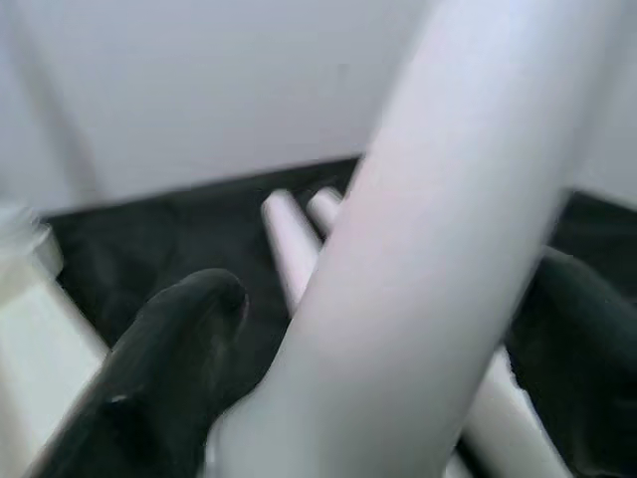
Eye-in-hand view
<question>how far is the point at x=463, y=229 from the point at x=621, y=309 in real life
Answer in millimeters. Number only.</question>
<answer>28</answer>
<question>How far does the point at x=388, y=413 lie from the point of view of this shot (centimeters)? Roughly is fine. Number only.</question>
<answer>6</answer>
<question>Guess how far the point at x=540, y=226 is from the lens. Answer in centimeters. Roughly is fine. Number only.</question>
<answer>7</answer>
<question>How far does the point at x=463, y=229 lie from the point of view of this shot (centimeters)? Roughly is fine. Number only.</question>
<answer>6</answer>
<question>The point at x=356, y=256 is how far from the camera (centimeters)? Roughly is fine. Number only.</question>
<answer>7</answer>
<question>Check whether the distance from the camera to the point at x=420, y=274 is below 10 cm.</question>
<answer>yes</answer>
